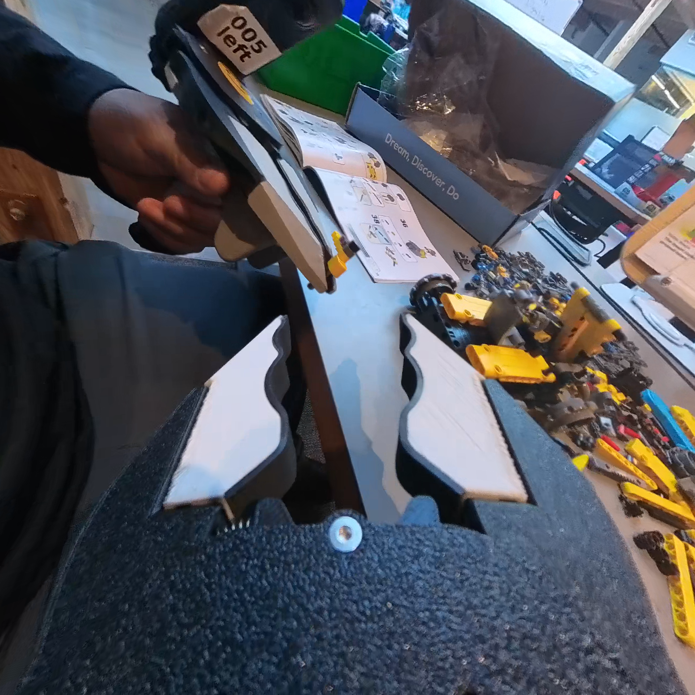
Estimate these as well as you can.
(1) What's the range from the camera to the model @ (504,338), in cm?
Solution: About 19.9 centimeters.
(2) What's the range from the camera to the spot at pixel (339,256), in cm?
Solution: About 16.8 centimeters.
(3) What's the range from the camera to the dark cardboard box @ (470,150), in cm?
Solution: About 44.1 centimeters.
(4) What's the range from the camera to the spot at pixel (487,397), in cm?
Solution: About 8.7 centimeters.
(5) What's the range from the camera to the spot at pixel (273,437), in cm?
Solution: About 7.4 centimeters.
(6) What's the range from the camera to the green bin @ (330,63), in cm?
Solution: About 45.8 centimeters.
